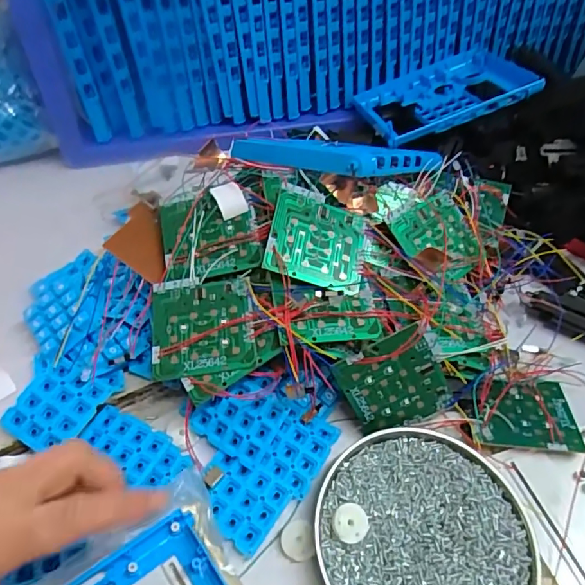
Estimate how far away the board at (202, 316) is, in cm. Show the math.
Edges: (151, 329), (253, 329)
Actual size ≈ 7.2 cm
Size in the image = 253 - 151 = 102 px
Focal length ≈ 490 px
Depth = focal length · actual size / size in the image = 490 · 7.2 / 102 = 34.6 cm
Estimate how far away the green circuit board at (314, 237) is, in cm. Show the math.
Edges: (270, 229), (364, 252)
Actual size ≈ 7.1 cm
Size in the image = √((364 - 270)² + (252 - 229)²) = 97 px
Depth = focal length · actual size / size in the image = 490 · 7.1 / 97 = 35.9 cm
